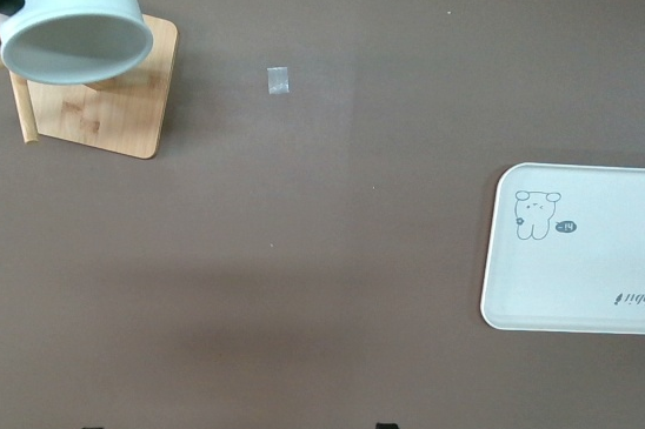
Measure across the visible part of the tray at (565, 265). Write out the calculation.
Physical span ~ 22.1 cm
Edges: (562, 330), (567, 164)
Apparent span = sqrt((567 - 562)**2 + (330 - 164)**2) = 166 px
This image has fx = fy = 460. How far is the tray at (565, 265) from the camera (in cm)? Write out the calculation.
Distance = focal length * physical span / apparent span = 460 * 22.1 / 166 = 61.2 cm
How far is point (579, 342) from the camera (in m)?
0.62
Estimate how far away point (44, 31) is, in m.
0.32
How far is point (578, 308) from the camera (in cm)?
61.1
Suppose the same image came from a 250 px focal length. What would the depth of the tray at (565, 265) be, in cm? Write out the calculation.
Distance = focal length * physical span / apparent span = 250 * 22.1 / 166 = 33.3 cm
